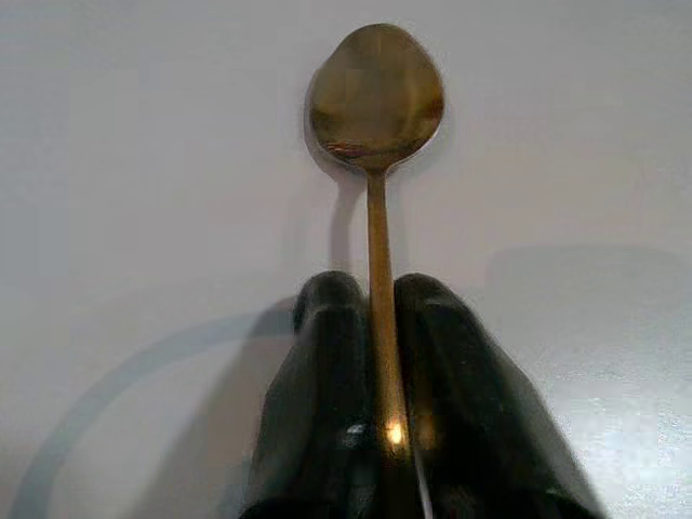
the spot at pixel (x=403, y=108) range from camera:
115 millimetres
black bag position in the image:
not found
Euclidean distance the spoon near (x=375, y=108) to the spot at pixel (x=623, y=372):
89 millimetres
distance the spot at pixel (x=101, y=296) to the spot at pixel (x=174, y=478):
48 millimetres
